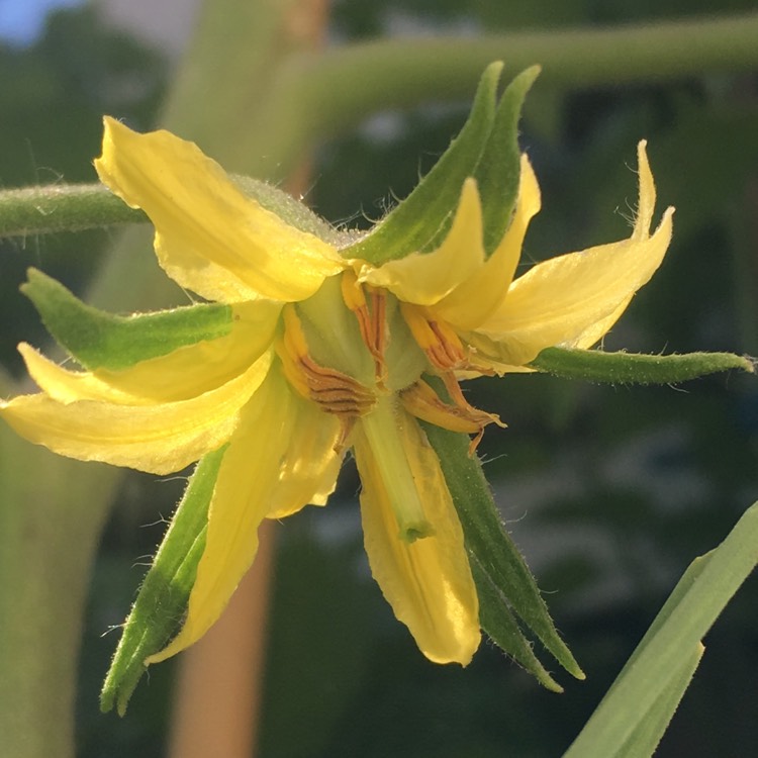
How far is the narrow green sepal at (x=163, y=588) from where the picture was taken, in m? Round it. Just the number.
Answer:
0.07
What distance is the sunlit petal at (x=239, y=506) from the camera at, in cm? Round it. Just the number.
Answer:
7
